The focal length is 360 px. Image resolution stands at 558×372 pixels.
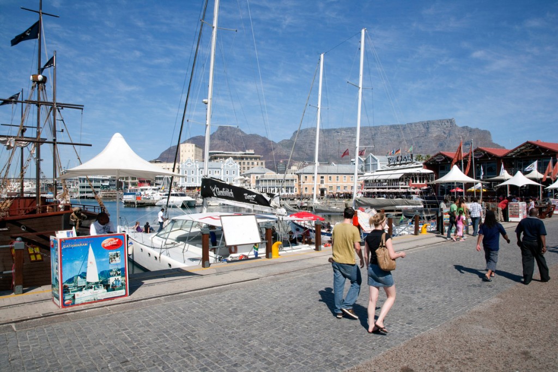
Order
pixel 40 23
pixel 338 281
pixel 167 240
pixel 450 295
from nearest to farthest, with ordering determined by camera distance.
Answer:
pixel 338 281, pixel 450 295, pixel 167 240, pixel 40 23

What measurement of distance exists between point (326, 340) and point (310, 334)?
29 centimetres

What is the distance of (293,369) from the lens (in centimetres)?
430

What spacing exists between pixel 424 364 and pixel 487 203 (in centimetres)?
2939

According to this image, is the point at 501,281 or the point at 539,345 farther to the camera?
the point at 501,281

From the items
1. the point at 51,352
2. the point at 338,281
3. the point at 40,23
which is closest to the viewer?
the point at 51,352

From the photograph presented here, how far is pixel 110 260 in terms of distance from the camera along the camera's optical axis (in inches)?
264

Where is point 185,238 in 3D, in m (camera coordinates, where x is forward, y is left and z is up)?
(14.45, 3.78, -2.13)

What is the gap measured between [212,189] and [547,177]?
129 feet

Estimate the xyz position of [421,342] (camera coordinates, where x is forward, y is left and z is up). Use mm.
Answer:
(5020, -2003, -2202)

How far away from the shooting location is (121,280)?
687 cm

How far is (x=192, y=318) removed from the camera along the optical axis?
601 centimetres

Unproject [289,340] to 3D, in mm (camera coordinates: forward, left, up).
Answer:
(5160, -154, -2224)

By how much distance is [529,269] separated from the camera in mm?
8023

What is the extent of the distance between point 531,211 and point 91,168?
9.96 m

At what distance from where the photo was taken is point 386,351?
4777 millimetres

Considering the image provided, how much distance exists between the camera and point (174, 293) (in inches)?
290

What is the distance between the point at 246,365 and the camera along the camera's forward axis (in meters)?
4.39

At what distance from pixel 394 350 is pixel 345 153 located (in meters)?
37.8

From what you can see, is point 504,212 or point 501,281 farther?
point 504,212

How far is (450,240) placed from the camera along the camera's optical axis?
16.2 meters

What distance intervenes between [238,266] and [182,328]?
4.76 m

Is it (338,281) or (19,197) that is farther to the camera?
(19,197)
